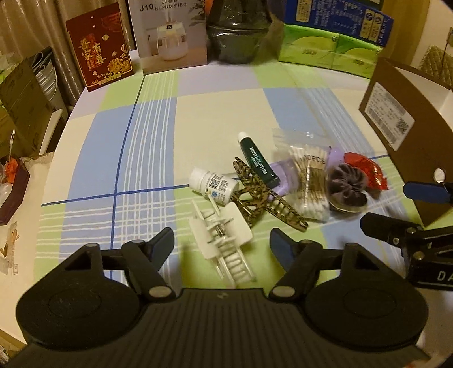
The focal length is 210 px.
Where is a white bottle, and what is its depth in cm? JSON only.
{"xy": [205, 182], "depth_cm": 19.9}
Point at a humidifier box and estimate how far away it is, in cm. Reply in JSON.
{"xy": [169, 31], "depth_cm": 29.2}
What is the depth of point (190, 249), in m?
0.18
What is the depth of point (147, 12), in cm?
25.0
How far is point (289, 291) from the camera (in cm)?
6.0
